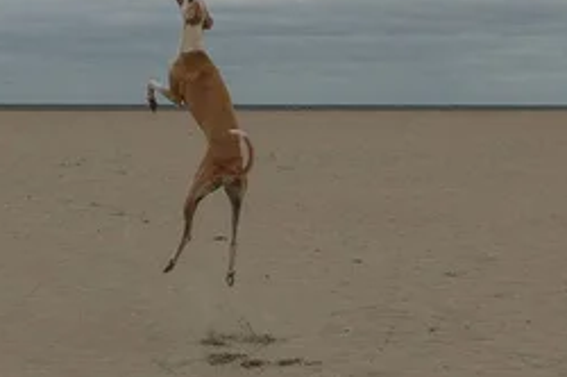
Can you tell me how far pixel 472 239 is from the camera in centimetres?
2617

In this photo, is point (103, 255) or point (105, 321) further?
point (103, 255)

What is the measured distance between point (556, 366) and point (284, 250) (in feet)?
32.3

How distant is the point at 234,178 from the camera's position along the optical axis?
54.6 ft

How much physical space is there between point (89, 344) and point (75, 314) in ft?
6.25

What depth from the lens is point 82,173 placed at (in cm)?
4149

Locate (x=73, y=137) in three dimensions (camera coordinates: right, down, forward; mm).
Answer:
(-9621, -2340, 67998)

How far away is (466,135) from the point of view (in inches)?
3007

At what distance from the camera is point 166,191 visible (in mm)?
35489

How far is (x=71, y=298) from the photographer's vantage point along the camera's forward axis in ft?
64.7

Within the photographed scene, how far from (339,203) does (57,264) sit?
1143 centimetres

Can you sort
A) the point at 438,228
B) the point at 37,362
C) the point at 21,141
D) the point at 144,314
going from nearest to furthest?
1. the point at 37,362
2. the point at 144,314
3. the point at 438,228
4. the point at 21,141

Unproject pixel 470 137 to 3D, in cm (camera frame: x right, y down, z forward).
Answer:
(915, -250, 7258)

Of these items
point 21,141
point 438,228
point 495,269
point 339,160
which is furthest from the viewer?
point 21,141

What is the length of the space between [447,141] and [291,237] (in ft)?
133

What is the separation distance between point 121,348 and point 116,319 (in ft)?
6.00

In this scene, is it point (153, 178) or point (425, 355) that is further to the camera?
point (153, 178)

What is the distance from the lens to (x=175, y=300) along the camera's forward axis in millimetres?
19738

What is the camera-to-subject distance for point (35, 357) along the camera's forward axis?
625 inches

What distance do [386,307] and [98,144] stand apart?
41700 mm

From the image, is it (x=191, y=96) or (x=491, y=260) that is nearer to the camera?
(x=191, y=96)

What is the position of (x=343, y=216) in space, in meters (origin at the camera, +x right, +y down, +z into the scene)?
(1.22, 0.57, 30.26)

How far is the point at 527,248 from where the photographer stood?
24806 millimetres
